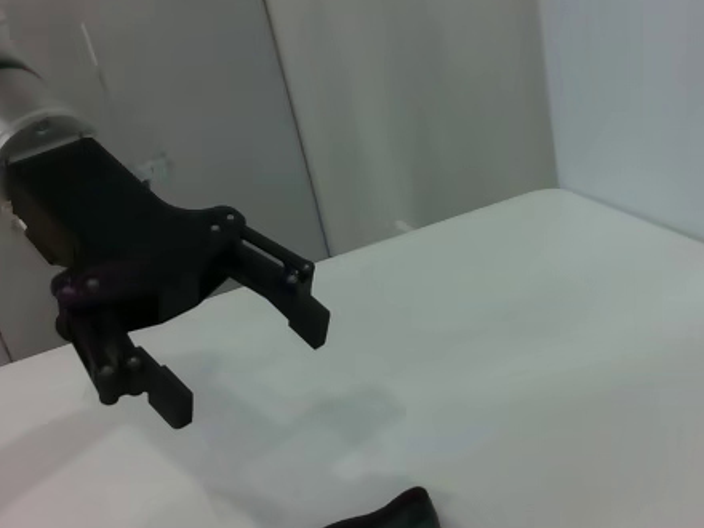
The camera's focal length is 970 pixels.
pixel x=528, y=474 depth (from camera):
476 millimeters
pixel x=460, y=493 distance to camera:
474 millimeters
which farther pixel x=248, y=364 or pixel x=636, y=386:
pixel x=248, y=364
pixel x=93, y=503 distance from viewpoint:
536 millimeters
pixel x=58, y=24 depth from viewpoint:
1633 millimeters
pixel x=77, y=325 camera range:
409 millimeters
Euclidean pixel x=460, y=493–pixel x=636, y=386:
128 millimeters
pixel x=528, y=474 distance from pixel x=58, y=24:
1376 millimeters
